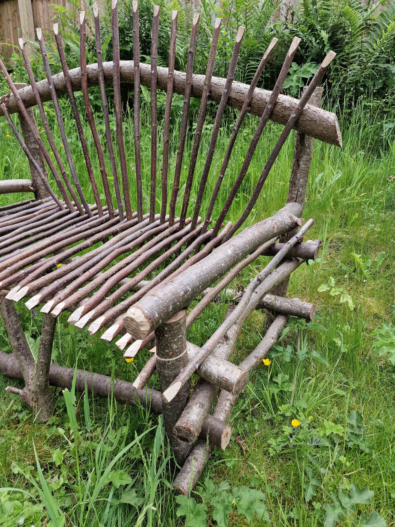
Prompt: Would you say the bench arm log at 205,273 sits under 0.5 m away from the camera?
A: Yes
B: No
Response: B: No

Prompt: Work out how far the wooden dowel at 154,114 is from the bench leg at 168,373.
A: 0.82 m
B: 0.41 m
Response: A: 0.82 m

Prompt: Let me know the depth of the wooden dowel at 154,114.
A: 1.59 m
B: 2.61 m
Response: A: 1.59 m

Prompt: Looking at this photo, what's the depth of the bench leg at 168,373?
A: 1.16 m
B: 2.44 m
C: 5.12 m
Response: A: 1.16 m

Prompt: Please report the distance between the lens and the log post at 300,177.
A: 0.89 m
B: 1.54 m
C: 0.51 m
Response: B: 1.54 m

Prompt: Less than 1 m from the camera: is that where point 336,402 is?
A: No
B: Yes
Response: A: No

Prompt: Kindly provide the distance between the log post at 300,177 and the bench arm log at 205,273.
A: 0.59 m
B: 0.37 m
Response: A: 0.59 m

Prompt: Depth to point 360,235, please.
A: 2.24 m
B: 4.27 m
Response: A: 2.24 m

